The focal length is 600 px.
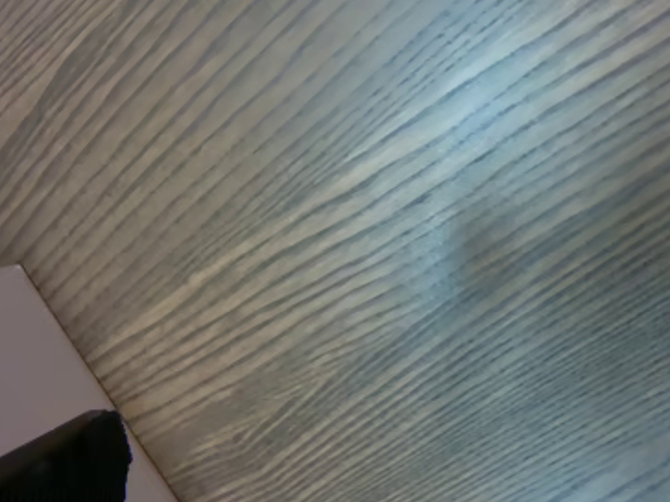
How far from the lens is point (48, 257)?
0.32 meters

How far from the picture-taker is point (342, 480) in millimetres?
278

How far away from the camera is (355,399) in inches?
10.59

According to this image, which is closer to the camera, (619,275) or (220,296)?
(619,275)

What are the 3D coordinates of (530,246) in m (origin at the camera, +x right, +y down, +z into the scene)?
(0.078, -0.002, 0.230)

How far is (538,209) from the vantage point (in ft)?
0.74

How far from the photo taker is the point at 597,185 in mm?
218

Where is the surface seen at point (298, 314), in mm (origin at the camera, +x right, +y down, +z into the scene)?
(-16, 28, 272)

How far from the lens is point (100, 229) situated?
30.4cm

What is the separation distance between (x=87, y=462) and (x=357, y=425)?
0.627 feet

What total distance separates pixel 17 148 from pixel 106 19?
0.08 metres

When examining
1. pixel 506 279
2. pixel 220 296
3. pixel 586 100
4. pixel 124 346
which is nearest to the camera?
pixel 586 100

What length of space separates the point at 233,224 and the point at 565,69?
156 mm

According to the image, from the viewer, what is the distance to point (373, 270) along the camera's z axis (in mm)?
256

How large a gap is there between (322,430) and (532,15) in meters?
0.20

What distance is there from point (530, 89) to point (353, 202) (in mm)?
85

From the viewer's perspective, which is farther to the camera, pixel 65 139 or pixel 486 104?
pixel 65 139

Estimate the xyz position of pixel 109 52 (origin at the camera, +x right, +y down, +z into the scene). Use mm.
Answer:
(-103, -92, 286)

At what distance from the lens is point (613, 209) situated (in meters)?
0.22

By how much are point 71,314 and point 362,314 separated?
15.5 centimetres

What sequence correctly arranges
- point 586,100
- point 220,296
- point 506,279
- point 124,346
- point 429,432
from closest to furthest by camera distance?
1. point 586,100
2. point 506,279
3. point 429,432
4. point 220,296
5. point 124,346

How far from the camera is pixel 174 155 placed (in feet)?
0.93
